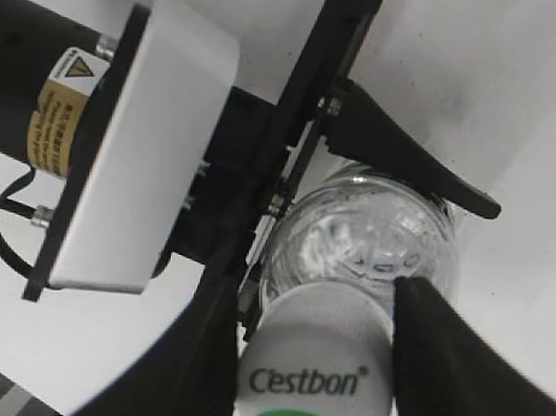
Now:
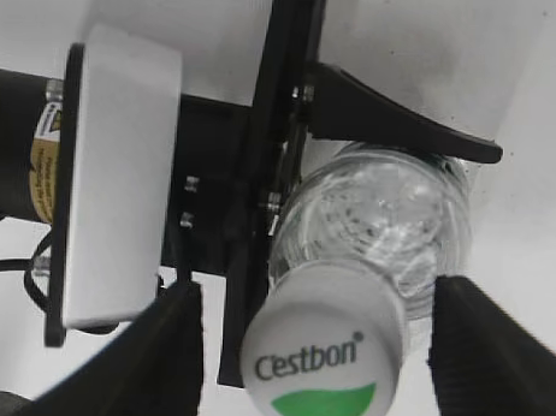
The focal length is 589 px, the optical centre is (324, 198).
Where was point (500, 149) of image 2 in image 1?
[498, 207]
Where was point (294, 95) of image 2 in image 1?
[319, 105]
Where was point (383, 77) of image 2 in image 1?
[397, 106]
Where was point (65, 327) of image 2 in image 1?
[49, 284]
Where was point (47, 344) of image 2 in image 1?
[26, 297]
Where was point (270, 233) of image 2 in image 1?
[255, 231]
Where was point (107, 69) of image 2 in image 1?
[167, 41]
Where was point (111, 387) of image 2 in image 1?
on the gripper
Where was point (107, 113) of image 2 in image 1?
[155, 85]
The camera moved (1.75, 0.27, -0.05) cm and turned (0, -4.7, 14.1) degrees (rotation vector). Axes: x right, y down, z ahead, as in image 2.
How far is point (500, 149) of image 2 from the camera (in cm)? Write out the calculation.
Match in image 1: (498, 207)
Lens distortion: small
Corrected for the turn = (498, 207) rotated by (0, 4.7, -14.1) degrees = (548, 157)
Disparity in x = 548 − 500 = 48 px
Pixels from centre = 548 − 324 = 224 px
Depth = (focal length × move right − pixels from centre × move ahead) ÷ disparity = (589 × 1.75 − 224 × (-0.05)) ÷ 48 = (1030.75 − (-11.2)) ÷ 48 = 1041.95 ÷ 48 = 21.7 cm
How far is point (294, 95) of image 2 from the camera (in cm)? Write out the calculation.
Match in image 1: (319, 105)
Lens distortion: small
Corrected for the turn = (319, 105) rotated by (0, 4.7, -14.1) degrees = (344, 103)
Disparity in x = 344 − 294 = 50 px
Pixels from centre = 344 − 324 = 20 px
Depth = (focal length × move right − pixels from centre × move ahead) ÷ disparity = (589 × 1.75 − 20 × (-0.05)) ÷ 50 = (1030.75 − (-1)) ÷ 50 = 1031.75 ÷ 50 = 20.6 cm
